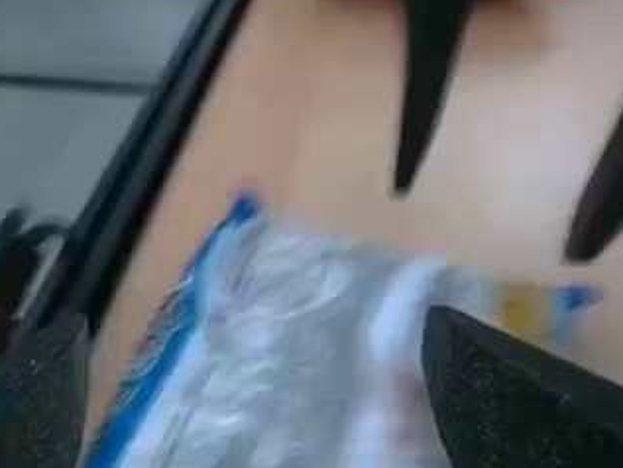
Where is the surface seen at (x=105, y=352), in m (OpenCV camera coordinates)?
(-0.065, 0.038, 0.194)

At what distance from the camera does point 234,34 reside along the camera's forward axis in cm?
32.8

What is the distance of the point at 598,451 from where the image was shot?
0.073 m

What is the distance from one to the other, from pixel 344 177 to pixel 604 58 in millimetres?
139

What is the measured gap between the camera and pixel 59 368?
0.269 feet

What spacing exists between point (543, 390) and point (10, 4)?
217.7 centimetres

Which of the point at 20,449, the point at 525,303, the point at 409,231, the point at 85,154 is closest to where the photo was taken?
the point at 20,449

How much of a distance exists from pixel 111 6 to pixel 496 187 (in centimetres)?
185.3

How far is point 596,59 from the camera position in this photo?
307 mm

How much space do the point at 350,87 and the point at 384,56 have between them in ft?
0.099

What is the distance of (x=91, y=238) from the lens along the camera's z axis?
0.740 feet

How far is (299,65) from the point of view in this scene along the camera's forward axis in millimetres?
307

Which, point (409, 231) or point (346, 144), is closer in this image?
point (409, 231)

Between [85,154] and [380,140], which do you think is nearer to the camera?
[380,140]

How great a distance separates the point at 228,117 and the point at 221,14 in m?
0.087

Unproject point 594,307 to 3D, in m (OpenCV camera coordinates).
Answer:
(0.084, 0.023, 0.212)

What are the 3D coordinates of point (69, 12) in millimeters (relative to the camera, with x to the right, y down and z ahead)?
(-723, -667, 1831)

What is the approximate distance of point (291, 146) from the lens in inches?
10.44

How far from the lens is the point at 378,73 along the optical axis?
301 millimetres

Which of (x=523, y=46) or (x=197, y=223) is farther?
(x=523, y=46)

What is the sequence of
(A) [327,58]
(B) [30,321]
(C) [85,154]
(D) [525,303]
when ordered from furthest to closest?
(C) [85,154] → (A) [327,58] → (B) [30,321] → (D) [525,303]

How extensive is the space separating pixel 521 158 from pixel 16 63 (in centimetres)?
169.4

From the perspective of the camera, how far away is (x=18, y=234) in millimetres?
182
